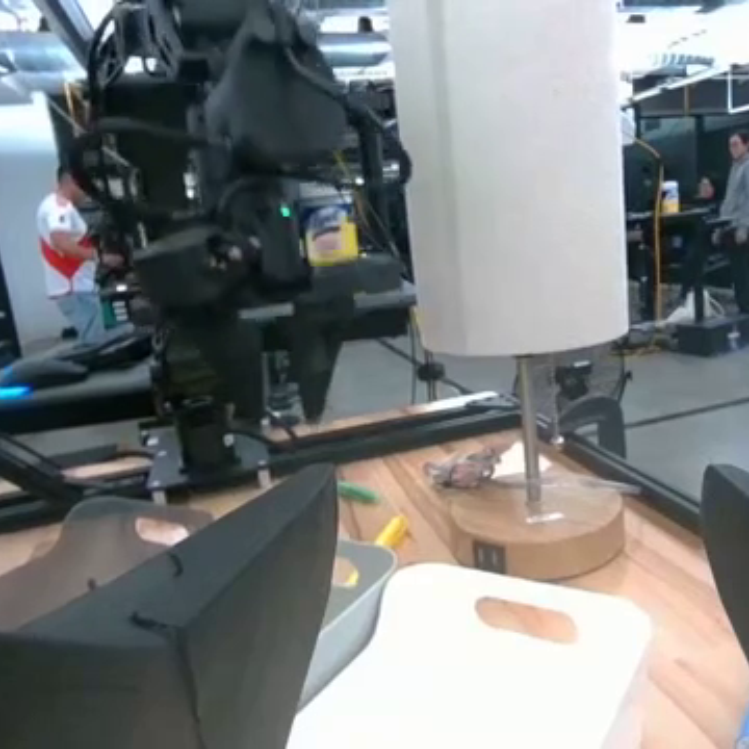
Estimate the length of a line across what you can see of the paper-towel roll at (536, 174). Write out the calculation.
Real size ≈ 13.3 cm
Edges: (412, 179), (620, 171)
Size in pixels = √((620 − 412)² + (179 − 171)²) = 208 px
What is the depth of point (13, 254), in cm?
513.0
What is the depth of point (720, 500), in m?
0.100
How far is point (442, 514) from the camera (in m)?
0.617
